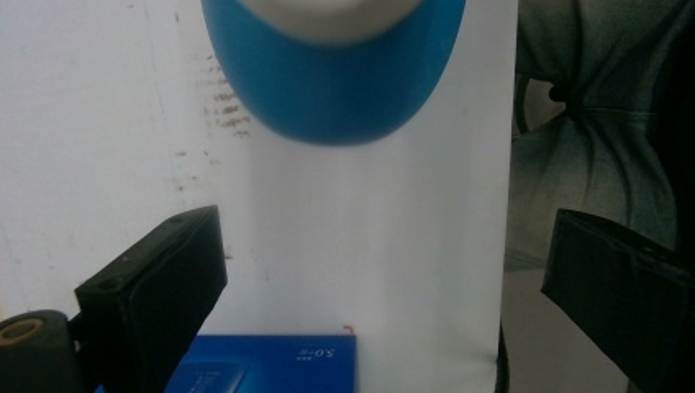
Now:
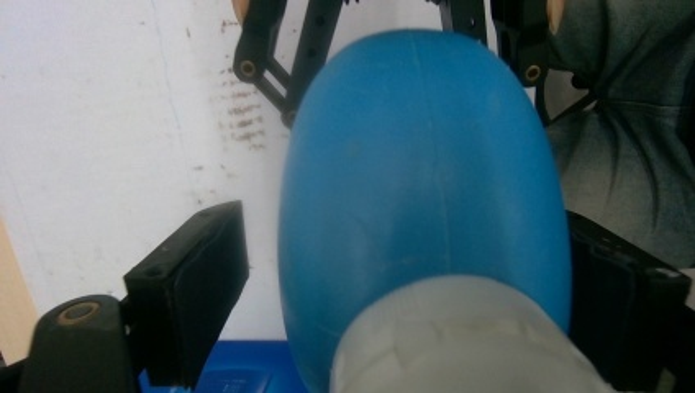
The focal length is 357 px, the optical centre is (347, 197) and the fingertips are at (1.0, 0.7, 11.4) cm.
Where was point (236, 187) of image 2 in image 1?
[220, 174]
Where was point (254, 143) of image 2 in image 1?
[239, 129]
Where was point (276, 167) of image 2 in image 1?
[260, 155]
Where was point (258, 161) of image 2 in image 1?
[242, 148]
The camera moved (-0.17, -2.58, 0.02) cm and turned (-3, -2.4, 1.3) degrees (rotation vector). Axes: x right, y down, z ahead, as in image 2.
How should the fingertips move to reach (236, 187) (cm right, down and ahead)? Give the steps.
Same point in image 1: (220, 174)
Lens distortion: small
Without the rotation = (220, 174) rotated by (3, 2.4, -1.3) degrees = (235, 158)
Disparity in y = 158 - 187 = -29 px
Pixels from centre = 158 - 197 = -39 px
Depth = (focal length * move down - pixels from centre * move ahead) / disparity = (357 * (-2.58) - (-39) * 0.02) / (-29) = (-921.06 - (-0.78)) / (-29) = -920.28 / (-29) = 31.7 cm
Right of the camera = (x - centre x) * depth / focal length = (236 - 347) * 31.7 / 357 = -9.9 cm
Down from the camera = (y - centre y) * depth / focal length = (187 - 197) * 31.7 / 357 = -0.9 cm
Offset = (right, down, depth) - fingertips = (-9.9, -0.9, 31.7) - (1.0, 0.7, 11.4) = (-10.9, -1.6, 20.3) cm
Between the fingers? no
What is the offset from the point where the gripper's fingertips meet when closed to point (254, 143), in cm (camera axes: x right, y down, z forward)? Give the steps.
Same point in image 1: (239, 129)
Lens distortion: small
Without the rotation = (239, 129) rotated by (3, 2.4, -1.3) degrees = (252, 113)
Disparity in y = 113 - 143 = -30 px
Pixels from centre = 113 - 197 = -84 px
Depth = (focal length * move down - pixels from centre * move ahead) / disparity = (357 * (-2.58) - (-84) * 0.02) / (-30) = (-921.06 - (-1.68)) / (-30) = -919.38 / (-30) = 30.6 cm
Right of the camera = (x - centre x) * depth / focal length = (254 - 347) * 30.6 / 357 = -8.0 cm
Down from the camera = (y - centre y) * depth / focal length = (143 - 197) * 30.6 / 357 = -4.6 cm
Offset = (right, down, depth) - fingertips = (-8.0, -4.6, 30.6) - (1.0, 0.7, 11.4) = (-9.0, -5.3, 19.2) cm
Between the fingers? no
